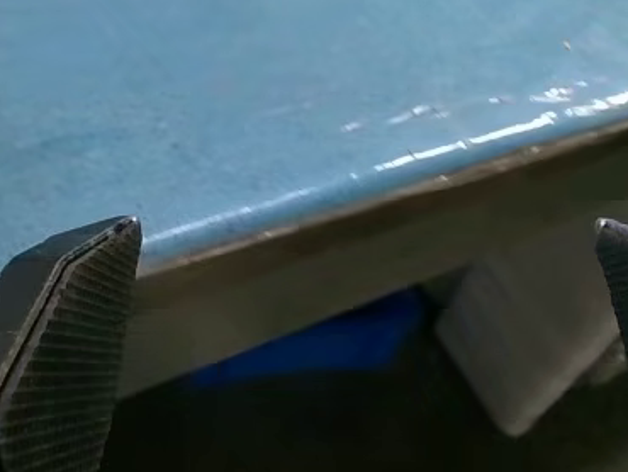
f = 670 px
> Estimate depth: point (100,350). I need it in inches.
3.4 inches
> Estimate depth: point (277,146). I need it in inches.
9.6 inches
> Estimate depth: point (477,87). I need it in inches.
11.6 inches
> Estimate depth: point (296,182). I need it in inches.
9.2 inches
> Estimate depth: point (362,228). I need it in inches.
10.0 inches
